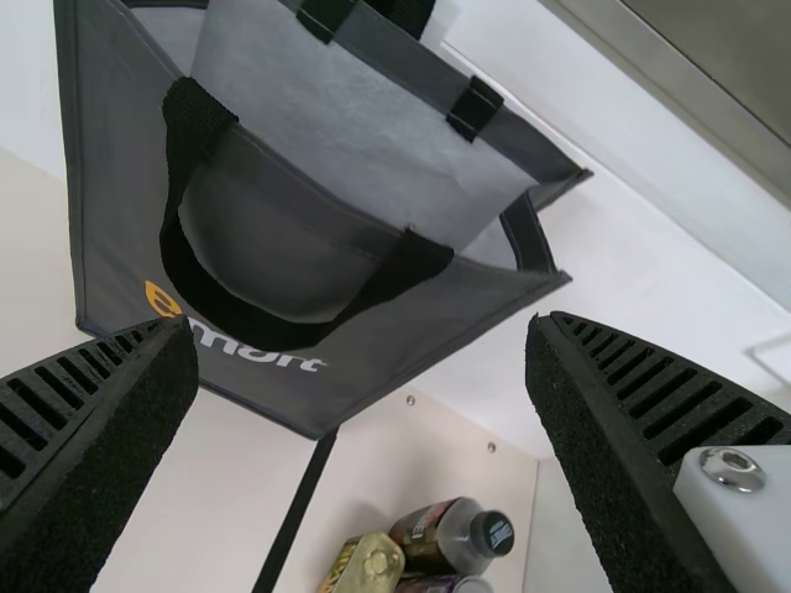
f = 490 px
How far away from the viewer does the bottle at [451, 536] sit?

45.9 centimetres

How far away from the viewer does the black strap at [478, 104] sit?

32.0 centimetres

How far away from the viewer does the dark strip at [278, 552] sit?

49.6 centimetres

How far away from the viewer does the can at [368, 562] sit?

49.2 centimetres

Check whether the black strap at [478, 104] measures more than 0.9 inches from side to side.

Yes

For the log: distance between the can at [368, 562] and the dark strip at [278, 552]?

9.4 centimetres

